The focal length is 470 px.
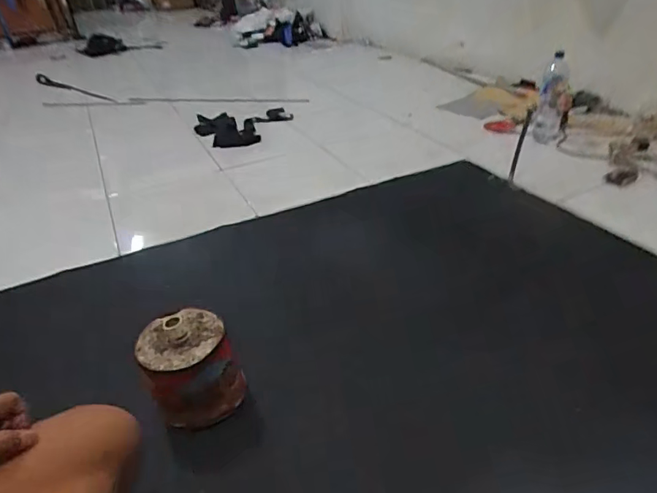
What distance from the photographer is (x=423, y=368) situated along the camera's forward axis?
4.472 feet

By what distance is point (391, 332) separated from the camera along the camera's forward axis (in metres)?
1.453

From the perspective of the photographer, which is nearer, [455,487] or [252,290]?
[455,487]

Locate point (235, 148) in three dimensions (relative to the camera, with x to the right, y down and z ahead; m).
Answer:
(-0.396, -0.419, 2.015)

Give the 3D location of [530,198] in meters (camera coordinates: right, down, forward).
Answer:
(0.618, -0.145, 1.447)

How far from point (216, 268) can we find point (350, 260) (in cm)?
42.5

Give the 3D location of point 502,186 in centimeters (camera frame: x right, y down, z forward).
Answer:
(54.2, -18.6, 147.0)

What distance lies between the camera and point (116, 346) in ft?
3.846

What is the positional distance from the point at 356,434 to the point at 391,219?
64.6cm

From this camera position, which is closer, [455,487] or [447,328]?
[455,487]

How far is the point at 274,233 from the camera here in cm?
142.2

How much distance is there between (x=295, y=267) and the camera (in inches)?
57.84

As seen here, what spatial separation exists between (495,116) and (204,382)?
2006 millimetres

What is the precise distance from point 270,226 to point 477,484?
90.3 centimetres

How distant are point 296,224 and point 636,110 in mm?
1442

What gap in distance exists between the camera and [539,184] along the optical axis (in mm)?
1462

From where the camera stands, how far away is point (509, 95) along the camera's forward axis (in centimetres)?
221.4

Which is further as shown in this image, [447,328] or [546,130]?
[546,130]

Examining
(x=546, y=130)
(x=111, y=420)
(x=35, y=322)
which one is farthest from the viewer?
(x=546, y=130)

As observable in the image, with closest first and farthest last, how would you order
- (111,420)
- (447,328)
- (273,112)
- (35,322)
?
(111,420) < (35,322) < (447,328) < (273,112)

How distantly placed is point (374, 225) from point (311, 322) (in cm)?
37.9

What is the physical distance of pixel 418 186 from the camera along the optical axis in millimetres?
1517

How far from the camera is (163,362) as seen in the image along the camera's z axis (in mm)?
736
